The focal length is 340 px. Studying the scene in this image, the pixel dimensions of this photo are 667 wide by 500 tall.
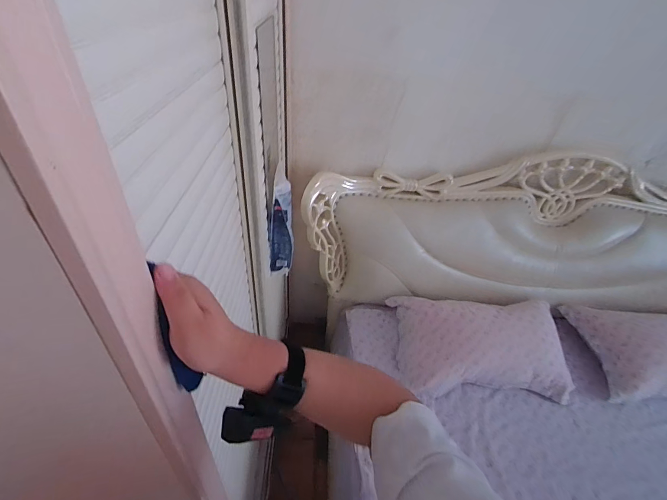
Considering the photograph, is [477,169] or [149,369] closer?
[149,369]

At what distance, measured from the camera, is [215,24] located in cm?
61.4

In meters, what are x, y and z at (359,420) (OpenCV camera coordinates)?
(0.029, 0.186, 0.378)

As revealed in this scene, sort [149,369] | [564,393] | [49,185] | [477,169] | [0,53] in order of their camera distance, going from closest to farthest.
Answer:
[0,53] → [49,185] → [149,369] → [564,393] → [477,169]

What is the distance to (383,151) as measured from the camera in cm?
146.5

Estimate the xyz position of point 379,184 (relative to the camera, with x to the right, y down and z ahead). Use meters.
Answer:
(0.202, -0.293, 1.526)

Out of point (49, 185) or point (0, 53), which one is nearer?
point (0, 53)

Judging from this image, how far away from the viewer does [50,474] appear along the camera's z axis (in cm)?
84.7

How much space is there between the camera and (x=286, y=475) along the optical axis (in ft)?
5.02

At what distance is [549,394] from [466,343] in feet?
1.15

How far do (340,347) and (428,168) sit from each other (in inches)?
35.72

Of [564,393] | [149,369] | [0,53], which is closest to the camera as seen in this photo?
[0,53]

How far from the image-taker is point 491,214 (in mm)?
1606

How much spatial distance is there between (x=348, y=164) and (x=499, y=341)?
3.061 ft

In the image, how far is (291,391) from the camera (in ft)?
1.13

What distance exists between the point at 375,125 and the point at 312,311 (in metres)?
1.14

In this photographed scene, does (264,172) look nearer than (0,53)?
No

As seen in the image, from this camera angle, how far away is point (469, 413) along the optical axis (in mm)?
1254

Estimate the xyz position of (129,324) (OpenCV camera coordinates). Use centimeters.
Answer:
(-14.6, 5.3, 24.6)

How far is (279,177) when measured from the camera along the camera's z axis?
108.8cm

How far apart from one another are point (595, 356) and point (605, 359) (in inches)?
1.23

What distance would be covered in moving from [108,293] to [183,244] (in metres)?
0.31

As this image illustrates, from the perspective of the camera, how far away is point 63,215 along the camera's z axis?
171mm
